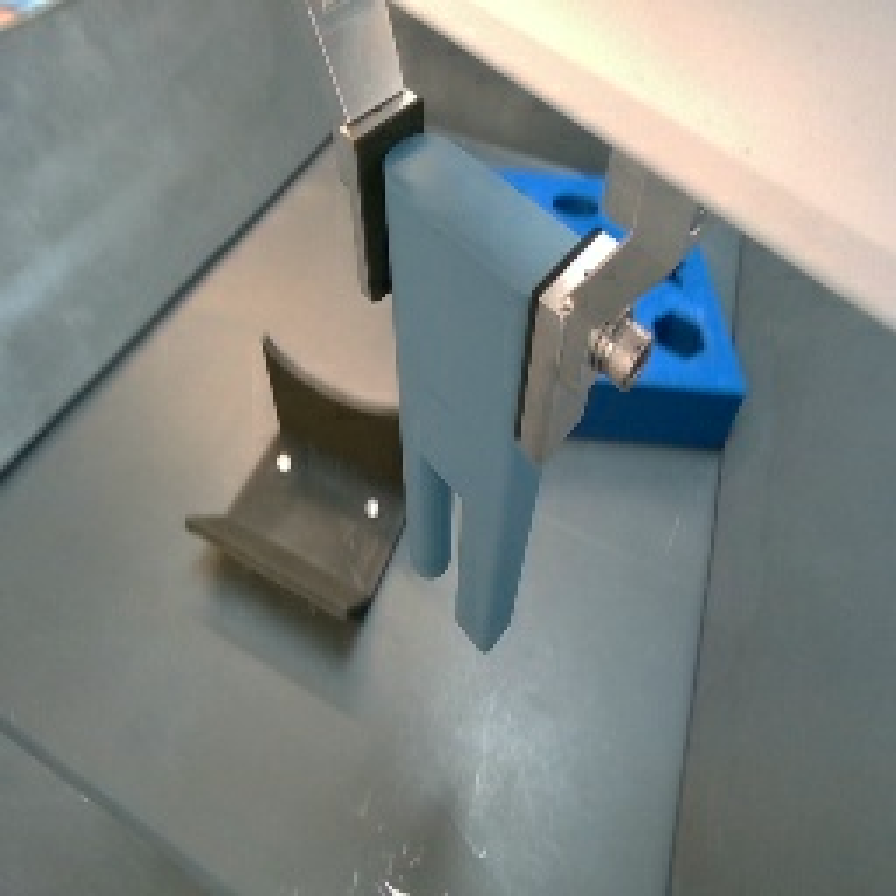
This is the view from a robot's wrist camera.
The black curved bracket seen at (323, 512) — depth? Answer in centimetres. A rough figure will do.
40 cm.
